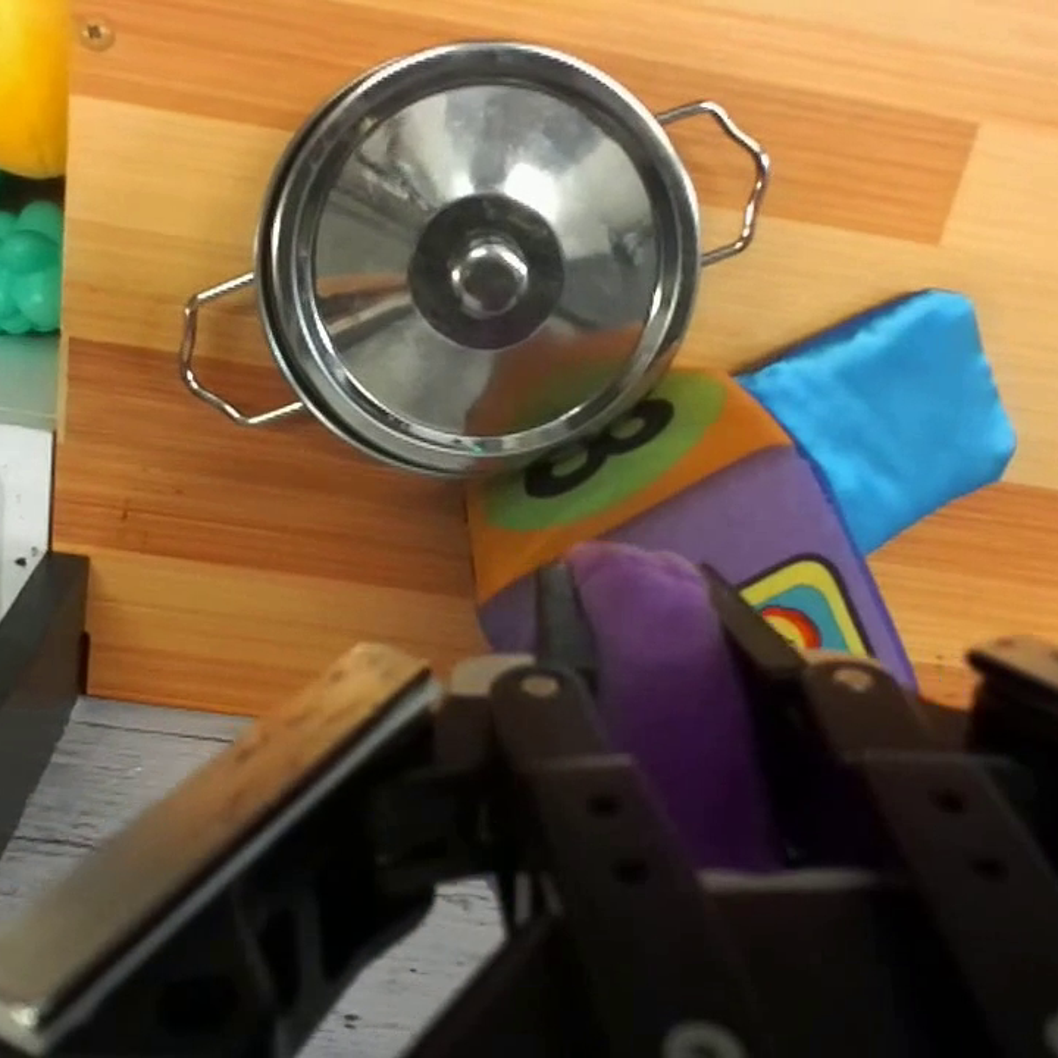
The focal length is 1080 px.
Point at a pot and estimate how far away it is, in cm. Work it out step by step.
Location: (478, 254)
Edge pixels: (355, 445), (599, 72)
Apparent size = √((599 - 355)² + (445 - 72)²) = 446 px
True size ≈ 10.4 cm
Distance from the camera = focal length · true size / apparent size = 1080 · 10.4 / 446 = 25.2 cm
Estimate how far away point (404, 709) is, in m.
0.118
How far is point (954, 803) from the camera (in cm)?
9.5
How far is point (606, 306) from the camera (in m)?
0.260
